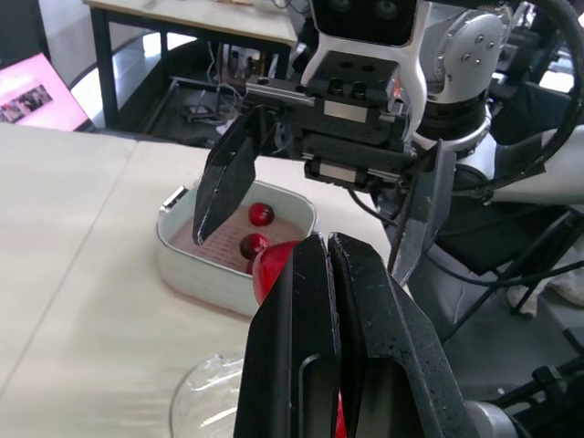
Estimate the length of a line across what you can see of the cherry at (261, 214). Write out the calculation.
Actual size ≈ 3.1 cm
Opposite edges: (248, 214), (274, 214)
Size in the image = 274 - 248 = 26 px
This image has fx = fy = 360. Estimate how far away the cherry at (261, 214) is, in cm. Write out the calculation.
Depth = focal length × actual size / size in the image = 360 × 3.1 / 26 = 42.9 cm
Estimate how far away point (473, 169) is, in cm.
29.6
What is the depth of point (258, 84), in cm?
16.1
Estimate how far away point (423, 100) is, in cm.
16.1
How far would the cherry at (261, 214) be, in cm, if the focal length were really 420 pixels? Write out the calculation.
Depth = focal length × actual size / size in the image = 420 × 3.1 / 26 = 50.1 cm
